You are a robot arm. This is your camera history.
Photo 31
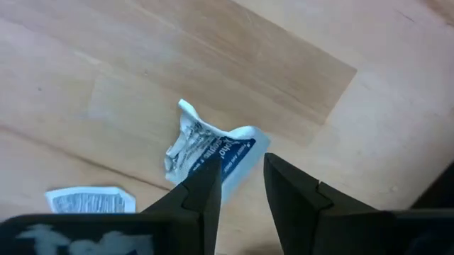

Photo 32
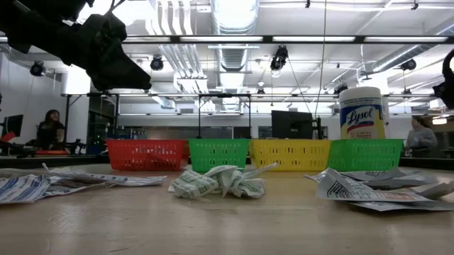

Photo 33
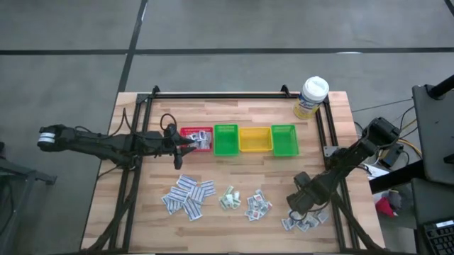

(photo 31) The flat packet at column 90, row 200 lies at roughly 11.8 cm from the camera.
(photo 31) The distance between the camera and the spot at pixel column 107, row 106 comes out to 10.2 cm.
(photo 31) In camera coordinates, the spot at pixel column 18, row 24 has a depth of 8.7 cm.
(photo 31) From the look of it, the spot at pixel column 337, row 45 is 9.8 cm from the camera.
